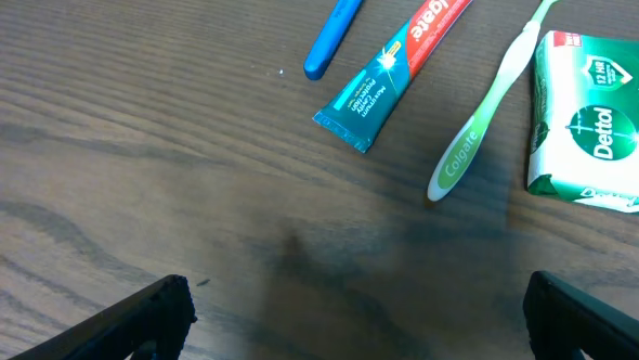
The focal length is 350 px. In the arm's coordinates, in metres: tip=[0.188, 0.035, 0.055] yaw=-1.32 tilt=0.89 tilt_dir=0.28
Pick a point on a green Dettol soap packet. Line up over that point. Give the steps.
Green Dettol soap packet: at (602, 149)
Where the gripper would land: (351, 306)
Error right in the picture: about 0.110 m
Error up in the picture: about 0.062 m
Picture right, in the arm's axes = (cos(yaw), sin(yaw)) = (cos(-1.32), sin(-1.32)) = (0.248, -0.969)
Picture up, in the arm's axes = (-sin(yaw), cos(yaw)) = (0.969, 0.248)
Move = error right * picture right + error up * picture up = 0.110 * (0.248, -0.969) + 0.062 * (0.969, 0.248) = (0.087, -0.091) m
Target = tip + move = (0.188, 0.035) + (0.087, -0.091) = (0.275, -0.056) m
Length of the move = sqrt(0.087^2 + (-0.091)^2) = 0.126 m
Already lined up (within 0.02 m)? 0.126 >= 0.02, so no
